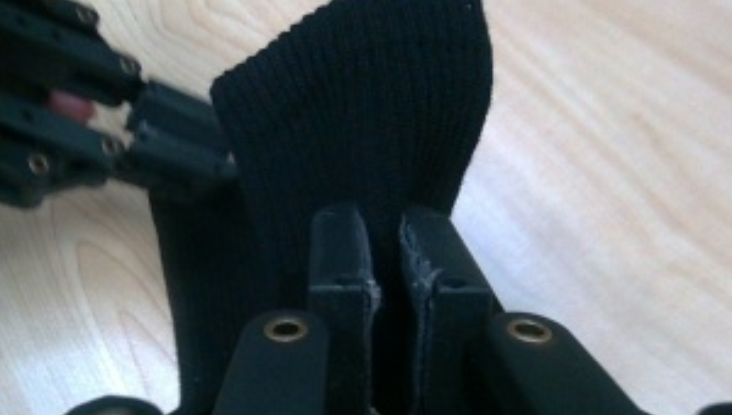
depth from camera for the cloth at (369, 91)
Approximately 10.1 cm

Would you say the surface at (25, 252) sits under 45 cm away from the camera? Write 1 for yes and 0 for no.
1

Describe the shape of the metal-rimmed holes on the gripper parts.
The metal-rimmed holes are round.

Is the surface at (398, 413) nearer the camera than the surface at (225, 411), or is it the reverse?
The surface at (225, 411)

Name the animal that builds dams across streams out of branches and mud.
The beaver builds dams out of branches and mud.

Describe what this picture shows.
A black gripper is close to a dark ribbed fabric item, probably a sock, on a light wood-grain surface, with another black gripper touching the fabric at the left.

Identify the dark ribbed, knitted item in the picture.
It looks like a black sock.

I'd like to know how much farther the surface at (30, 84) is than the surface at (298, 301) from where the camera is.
Approximately 7.0 cm

